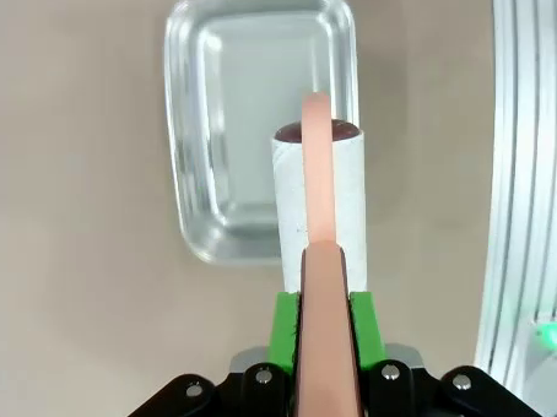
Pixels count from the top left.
- Give me the depth of point 81,304.
- 40.3 cm
- Which one is more distant from the lens: point 367,356 or point 416,58?
- point 416,58
- Point 241,389 or point 550,242: which one is farther away from the camera?
- point 550,242
- Please tell me the depth of point 339,166 as seen from the camera.
- 17.9 cm
- camera to point 129,41 distance pls
- 33.5 cm
